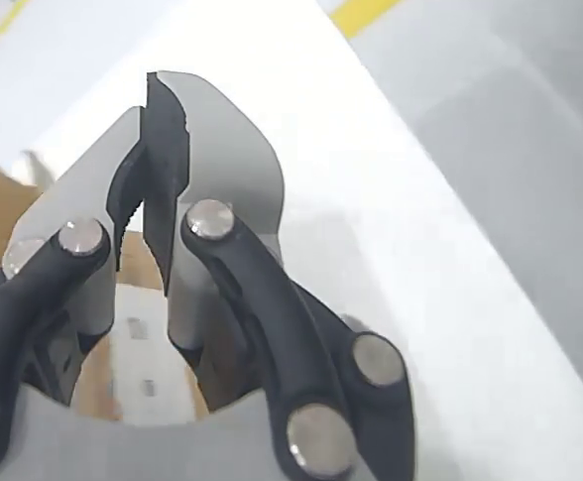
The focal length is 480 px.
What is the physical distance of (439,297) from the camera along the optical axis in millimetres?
384

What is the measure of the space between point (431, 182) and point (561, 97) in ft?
2.242

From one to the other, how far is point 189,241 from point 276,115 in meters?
0.396

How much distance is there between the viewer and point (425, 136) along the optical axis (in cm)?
103.4

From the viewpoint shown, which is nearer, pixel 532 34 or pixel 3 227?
pixel 3 227

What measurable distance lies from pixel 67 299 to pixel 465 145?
3.291 feet

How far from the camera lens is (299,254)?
43.9 cm

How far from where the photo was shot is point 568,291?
0.906m

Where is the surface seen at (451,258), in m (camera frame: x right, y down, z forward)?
(0.106, 0.011, 0.382)

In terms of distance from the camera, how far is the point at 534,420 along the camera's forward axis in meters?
0.352

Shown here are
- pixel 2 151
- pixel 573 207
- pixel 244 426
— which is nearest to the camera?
pixel 244 426

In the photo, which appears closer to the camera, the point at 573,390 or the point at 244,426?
the point at 244,426

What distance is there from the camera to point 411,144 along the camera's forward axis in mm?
402

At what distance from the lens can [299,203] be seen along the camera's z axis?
1.454ft

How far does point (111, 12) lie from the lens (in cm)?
163.4

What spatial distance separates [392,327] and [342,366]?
12.73 inches

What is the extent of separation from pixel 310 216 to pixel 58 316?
36.5cm

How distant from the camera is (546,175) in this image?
0.934m

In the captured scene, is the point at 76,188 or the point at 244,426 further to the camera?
the point at 76,188

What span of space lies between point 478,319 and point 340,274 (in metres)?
0.098

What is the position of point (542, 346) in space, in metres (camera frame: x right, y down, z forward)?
(0.146, 0.061, 0.354)

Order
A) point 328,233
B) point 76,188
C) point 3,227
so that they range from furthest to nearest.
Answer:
point 328,233 → point 3,227 → point 76,188

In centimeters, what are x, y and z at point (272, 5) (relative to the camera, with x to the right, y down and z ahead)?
(-1.6, -24.3, 48.3)
